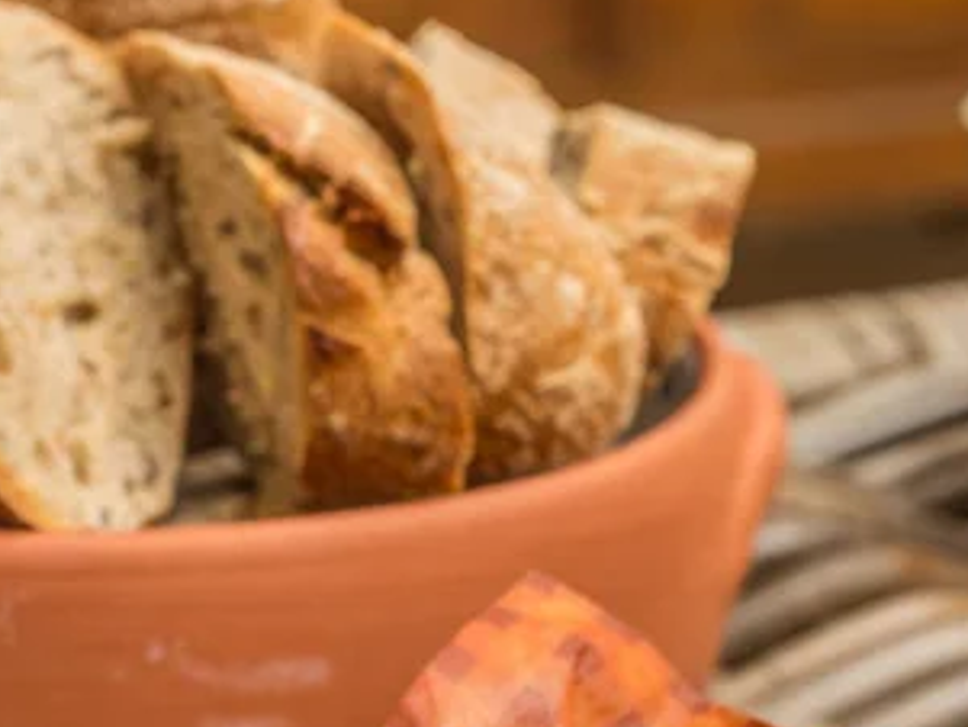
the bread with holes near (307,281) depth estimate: 31 inches
